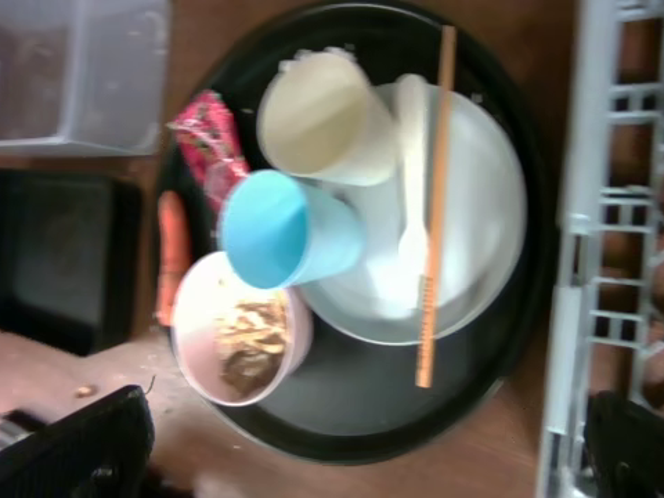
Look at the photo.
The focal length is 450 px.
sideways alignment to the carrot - 18.4 centimeters left.
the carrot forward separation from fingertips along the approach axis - 32.9 centimeters.
